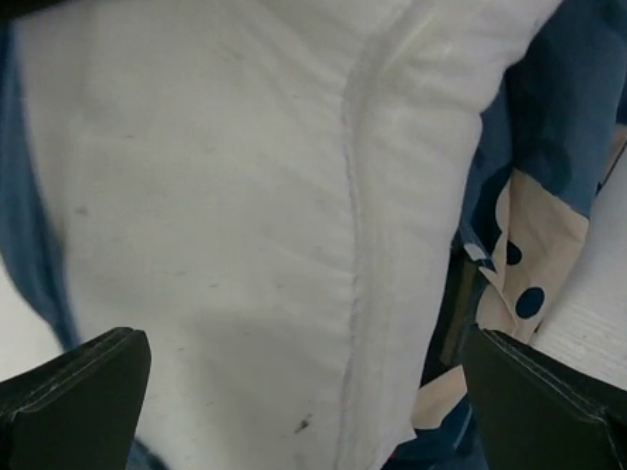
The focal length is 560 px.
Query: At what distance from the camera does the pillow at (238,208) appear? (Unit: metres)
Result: 0.184
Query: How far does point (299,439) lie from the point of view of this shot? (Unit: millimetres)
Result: 208
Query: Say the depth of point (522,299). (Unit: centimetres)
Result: 34.0
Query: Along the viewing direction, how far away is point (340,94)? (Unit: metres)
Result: 0.164
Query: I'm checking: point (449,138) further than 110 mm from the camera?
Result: Yep
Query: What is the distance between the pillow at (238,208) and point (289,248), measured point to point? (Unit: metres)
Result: 0.021
